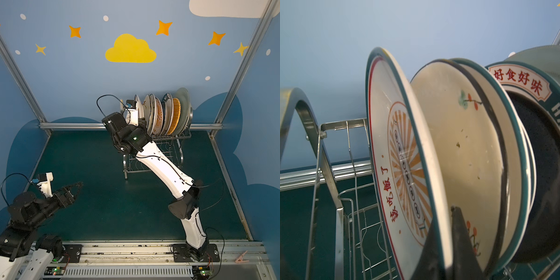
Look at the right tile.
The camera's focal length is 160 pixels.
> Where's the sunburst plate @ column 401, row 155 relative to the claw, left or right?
Left, no doubt.
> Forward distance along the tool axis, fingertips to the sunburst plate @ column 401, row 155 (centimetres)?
It's 7.3 centimetres.
